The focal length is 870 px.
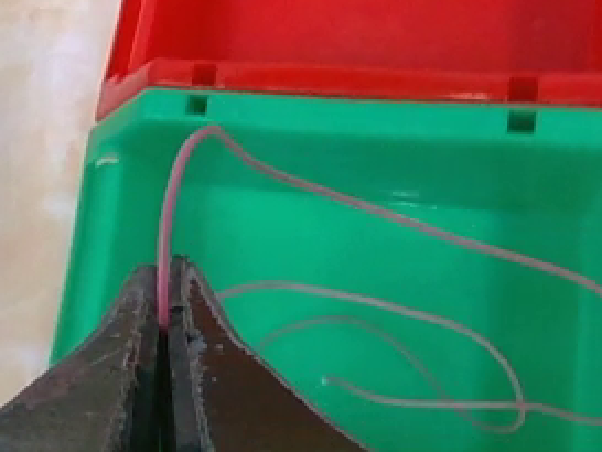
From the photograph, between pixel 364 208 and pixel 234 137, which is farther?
pixel 364 208

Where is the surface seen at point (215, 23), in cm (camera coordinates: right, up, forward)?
(-3.4, 8.0, 33.6)

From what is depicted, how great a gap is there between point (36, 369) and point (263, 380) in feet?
0.822

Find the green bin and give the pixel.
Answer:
[411,120]

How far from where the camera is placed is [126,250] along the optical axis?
292 millimetres

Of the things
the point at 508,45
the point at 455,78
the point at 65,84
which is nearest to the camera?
the point at 455,78

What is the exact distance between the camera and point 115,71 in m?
0.306

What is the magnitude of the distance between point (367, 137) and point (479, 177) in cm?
4.4

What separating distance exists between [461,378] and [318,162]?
0.087 meters

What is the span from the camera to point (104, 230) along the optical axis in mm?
283

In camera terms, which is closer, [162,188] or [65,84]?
[162,188]

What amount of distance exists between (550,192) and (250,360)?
7.40 inches

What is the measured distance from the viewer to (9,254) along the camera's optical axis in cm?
33.7

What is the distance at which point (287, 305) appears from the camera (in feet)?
1.016

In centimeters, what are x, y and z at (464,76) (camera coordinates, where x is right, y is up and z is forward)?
(4.3, 4.0, 23.7)

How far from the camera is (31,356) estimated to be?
12.83 inches

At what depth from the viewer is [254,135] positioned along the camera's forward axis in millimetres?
250

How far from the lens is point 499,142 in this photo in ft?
0.757
